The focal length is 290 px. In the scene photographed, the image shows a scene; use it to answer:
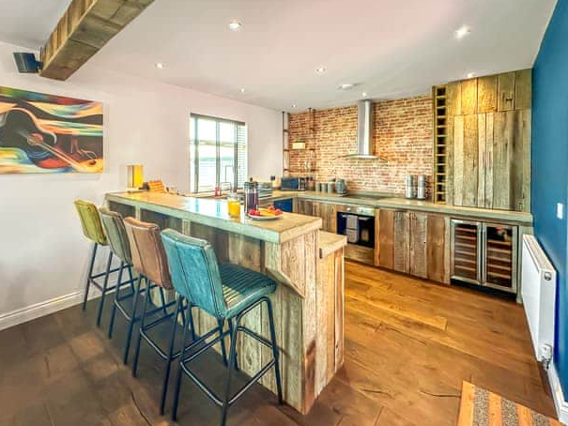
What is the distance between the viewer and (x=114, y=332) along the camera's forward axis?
8.56 ft

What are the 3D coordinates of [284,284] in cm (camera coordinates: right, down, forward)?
(0, 44, 177)

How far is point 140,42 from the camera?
2559mm

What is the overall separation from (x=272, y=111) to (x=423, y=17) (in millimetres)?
3710

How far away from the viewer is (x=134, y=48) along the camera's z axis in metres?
2.68

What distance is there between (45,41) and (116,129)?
96 cm

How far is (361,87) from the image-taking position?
13.2 ft

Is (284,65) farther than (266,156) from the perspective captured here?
No

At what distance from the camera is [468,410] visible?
175 centimetres

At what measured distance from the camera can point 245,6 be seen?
2.00 metres

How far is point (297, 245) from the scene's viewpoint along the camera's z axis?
166 cm

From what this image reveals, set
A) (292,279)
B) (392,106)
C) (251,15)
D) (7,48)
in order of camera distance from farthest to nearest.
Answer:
(392,106) → (7,48) → (251,15) → (292,279)

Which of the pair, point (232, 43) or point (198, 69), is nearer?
point (232, 43)

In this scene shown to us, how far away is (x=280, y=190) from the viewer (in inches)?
217

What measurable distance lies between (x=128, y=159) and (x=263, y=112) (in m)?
2.74

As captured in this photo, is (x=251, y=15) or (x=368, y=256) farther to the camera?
(x=368, y=256)

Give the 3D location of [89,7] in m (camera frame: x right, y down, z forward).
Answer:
(-1.09, -1.15, 1.63)

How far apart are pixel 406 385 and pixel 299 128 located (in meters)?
4.90

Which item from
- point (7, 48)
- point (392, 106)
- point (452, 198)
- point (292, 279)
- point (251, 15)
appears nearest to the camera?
point (292, 279)

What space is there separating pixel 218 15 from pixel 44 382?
287 cm

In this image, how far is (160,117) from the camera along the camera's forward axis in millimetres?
3726

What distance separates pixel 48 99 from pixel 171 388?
9.33ft

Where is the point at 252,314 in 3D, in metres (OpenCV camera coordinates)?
(-0.22, 0.71, 2.02)
